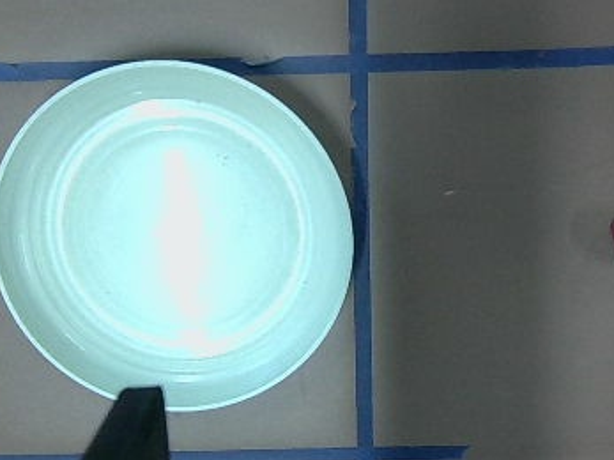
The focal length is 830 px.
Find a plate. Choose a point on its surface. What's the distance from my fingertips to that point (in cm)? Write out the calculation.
Where the fingertips would meet: at (413, 407), depth ≈ 15.9 cm
Plate: at (172, 216), depth ≈ 46.3 cm
Ahead = object depth - fingertip depth = 46.3 - 15.9 = 30.4 cm
Right of the fingertips ≈ -11.3 cm
Down from the fingertips ≈ -3.3 cm
Total distance = √(ahead² + right² + down²) = √(30.4² + (-11.3)² + (-3.3)²) = 32.6 cm
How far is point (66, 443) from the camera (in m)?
0.504
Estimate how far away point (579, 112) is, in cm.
45.6
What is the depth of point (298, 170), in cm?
44.9
